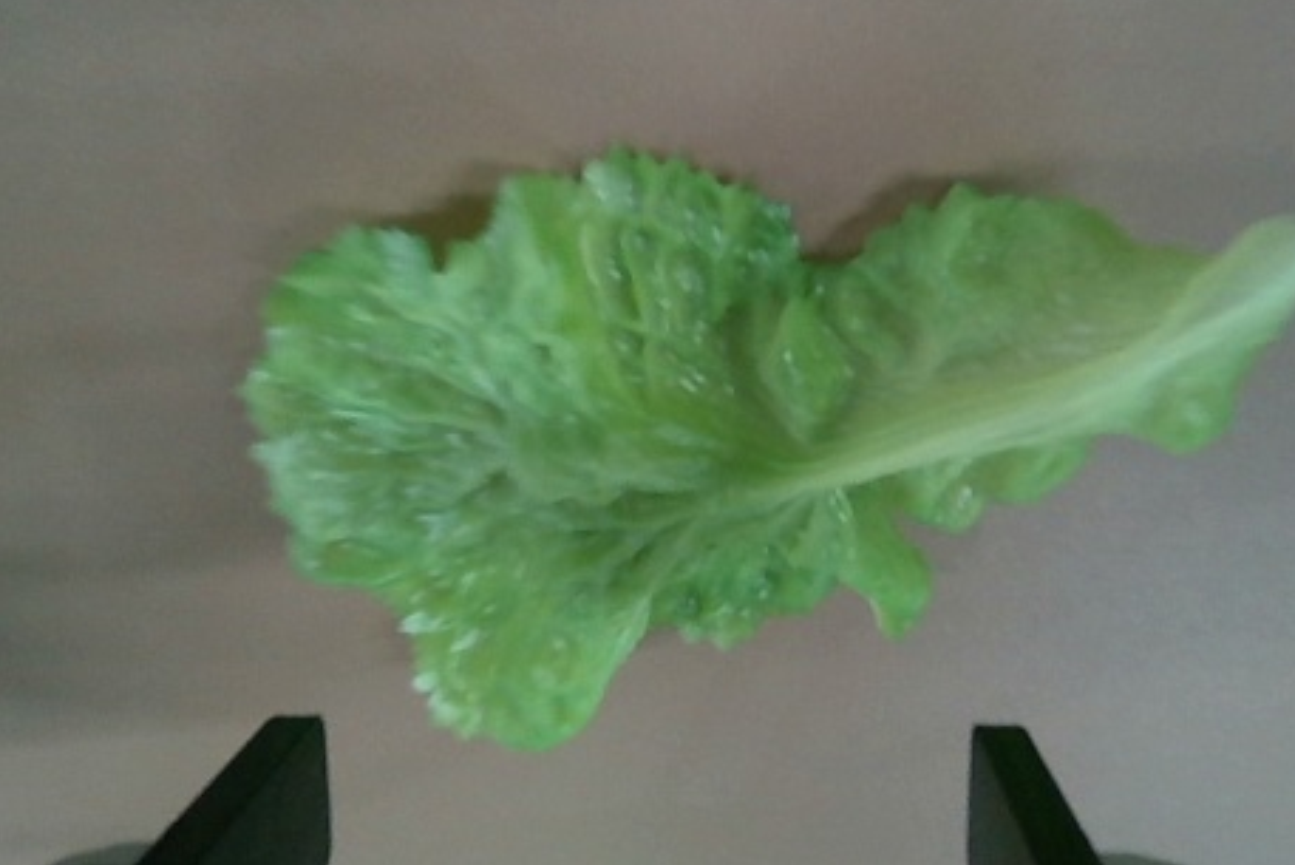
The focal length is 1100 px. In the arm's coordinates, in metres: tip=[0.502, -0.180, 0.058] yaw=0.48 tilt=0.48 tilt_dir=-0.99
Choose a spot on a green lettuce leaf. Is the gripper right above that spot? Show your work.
Green lettuce leaf: at (613, 426)
Where the gripper would land: (654, 550)
Error right in the picture ≈ -0.005 m
Error up in the picture ≈ 0.027 m
Picture right, in the arm's axes = (cos(yaw), sin(yaw)) = (cos(0.48), sin(0.48)) = (0.887, 0.462)
Picture up, in the arm's axes = (-sin(yaw), cos(yaw)) = (-0.462, 0.887)
Move = error right × picture right + error up × picture up = -0.005 × (0.887, 0.462) + 0.027 × (-0.462, 0.887) = (-0.017, 0.022) m
Goal = tip + move = (0.502, -0.180) + (-0.017, 0.022) = (0.485, -0.158) m
Length of the move = √((-0.017)² + 0.022²) = 0.028 m
Lined up (within 0.02 m)? 0.028 ≥ 0.02, so no
